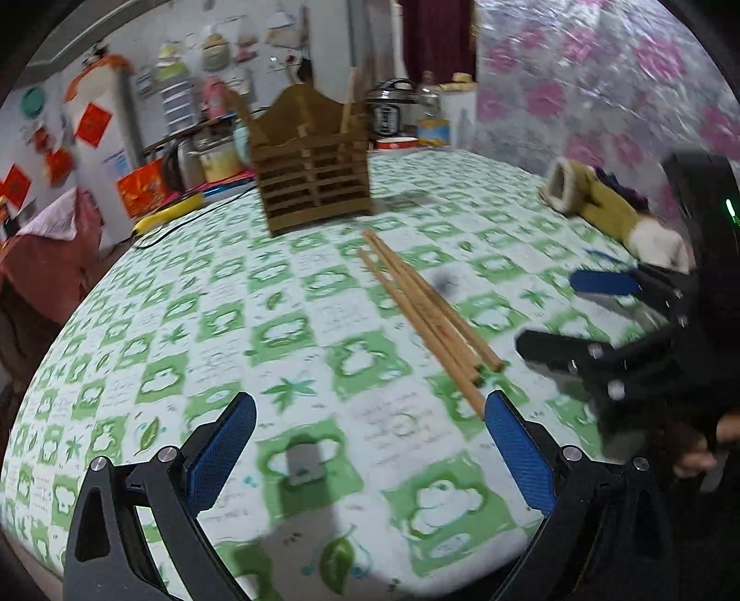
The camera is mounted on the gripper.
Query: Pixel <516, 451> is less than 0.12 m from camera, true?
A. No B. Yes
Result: B. Yes
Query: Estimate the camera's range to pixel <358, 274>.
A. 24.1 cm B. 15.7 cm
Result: A. 24.1 cm
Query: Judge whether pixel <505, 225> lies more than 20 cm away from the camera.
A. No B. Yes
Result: B. Yes
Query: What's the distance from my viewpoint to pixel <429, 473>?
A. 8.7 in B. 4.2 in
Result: B. 4.2 in
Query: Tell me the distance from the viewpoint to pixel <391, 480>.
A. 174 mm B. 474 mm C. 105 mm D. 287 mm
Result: C. 105 mm
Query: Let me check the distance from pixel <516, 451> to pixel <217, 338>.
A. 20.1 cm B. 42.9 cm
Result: A. 20.1 cm
